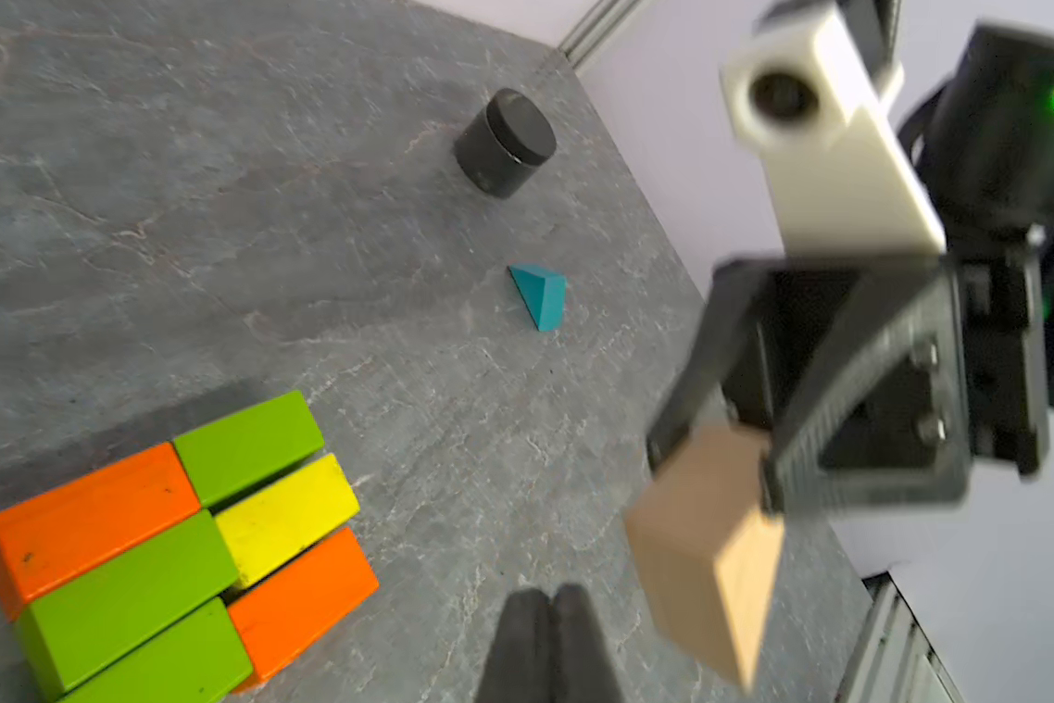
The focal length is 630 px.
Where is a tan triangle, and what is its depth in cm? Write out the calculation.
Pixel: (708, 571)
Opposite edges: (626, 532), (778, 563)
Size in pixels = sqrt((778 - 626)**2 + (563 - 532)**2) = 155 px
Real size ~ 3.4 cm
Distance = focal length * real size / size in pixels = 630 * 3.4 / 155 = 13.8 cm
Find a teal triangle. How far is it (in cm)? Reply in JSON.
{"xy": [541, 294], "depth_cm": 49.6}
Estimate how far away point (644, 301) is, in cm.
63.6
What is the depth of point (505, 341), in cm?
46.4
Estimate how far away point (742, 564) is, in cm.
13.6
